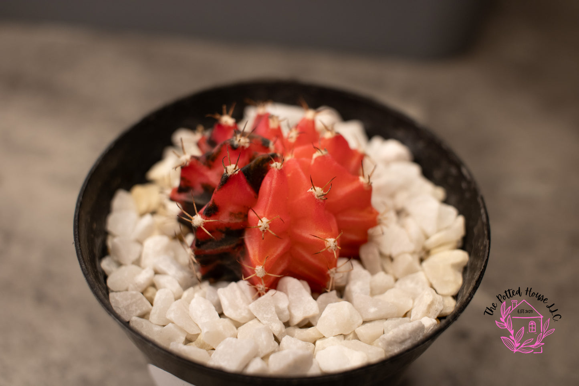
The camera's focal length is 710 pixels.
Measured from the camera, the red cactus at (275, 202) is 14.3 centimetres away.
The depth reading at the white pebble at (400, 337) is 14.1 centimetres.
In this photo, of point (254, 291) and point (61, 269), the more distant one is point (61, 269).
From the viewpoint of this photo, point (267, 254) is 14.5 centimetres away.
